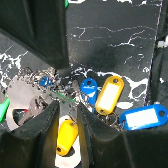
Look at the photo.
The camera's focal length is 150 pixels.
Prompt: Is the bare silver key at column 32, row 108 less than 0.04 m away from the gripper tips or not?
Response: no

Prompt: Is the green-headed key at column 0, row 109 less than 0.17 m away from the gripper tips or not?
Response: yes

